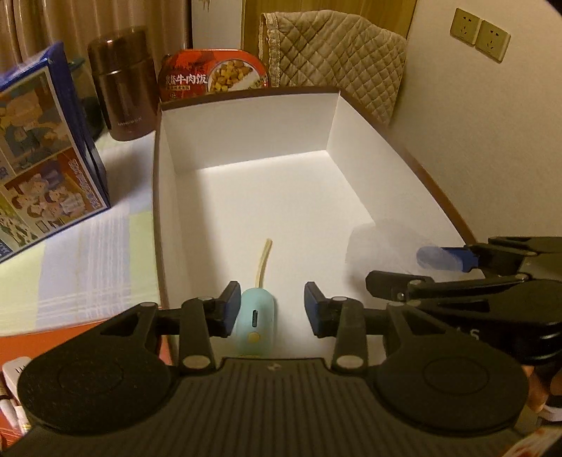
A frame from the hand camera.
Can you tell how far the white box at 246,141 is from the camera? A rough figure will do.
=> The range from the camera to the white box at 246,141 is 350 mm.
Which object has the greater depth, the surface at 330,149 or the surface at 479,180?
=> Between the surface at 330,149 and the surface at 479,180, the more distant from the lens is the surface at 479,180.
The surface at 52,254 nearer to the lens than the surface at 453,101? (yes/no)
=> Yes
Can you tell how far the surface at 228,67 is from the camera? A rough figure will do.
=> Looking through the camera, the surface at 228,67 is about 389 mm away.
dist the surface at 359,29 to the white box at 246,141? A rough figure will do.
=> The straight-line distance between the surface at 359,29 and the white box at 246,141 is 430 mm.
